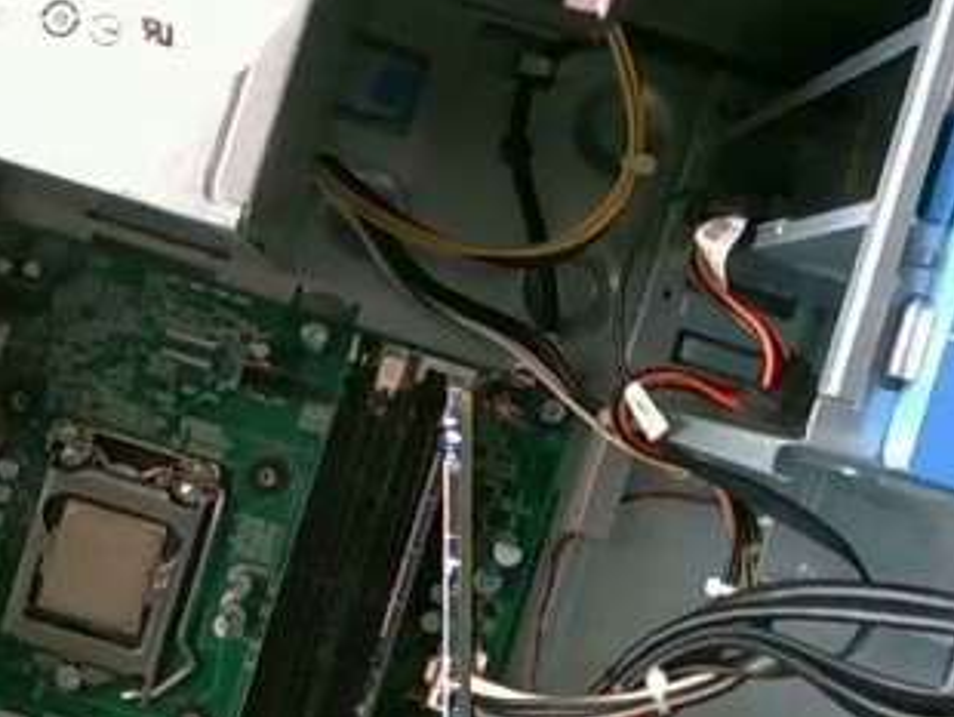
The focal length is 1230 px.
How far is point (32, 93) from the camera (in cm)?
21.1
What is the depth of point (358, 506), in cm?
35.0
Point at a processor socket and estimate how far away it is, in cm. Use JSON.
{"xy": [112, 564], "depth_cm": 34.8}
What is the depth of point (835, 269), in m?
0.27
